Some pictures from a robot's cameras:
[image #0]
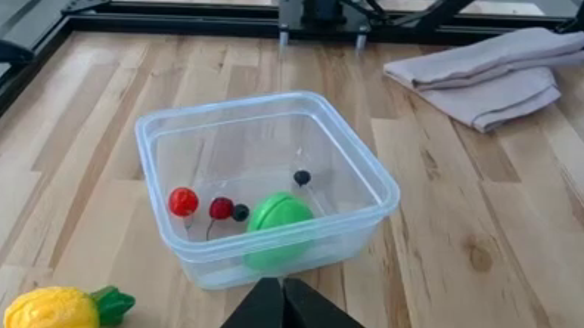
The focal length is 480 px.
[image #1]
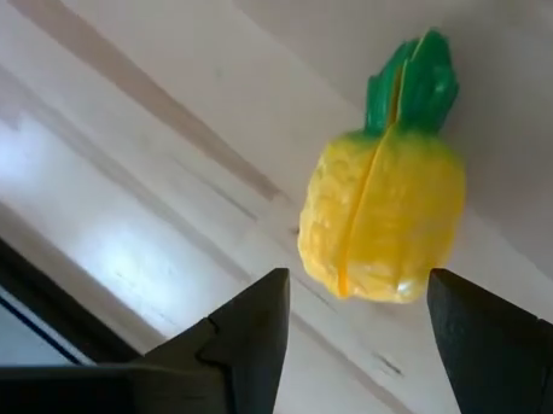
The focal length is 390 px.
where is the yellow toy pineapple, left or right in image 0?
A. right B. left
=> B
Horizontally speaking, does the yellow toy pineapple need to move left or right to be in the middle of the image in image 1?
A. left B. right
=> A
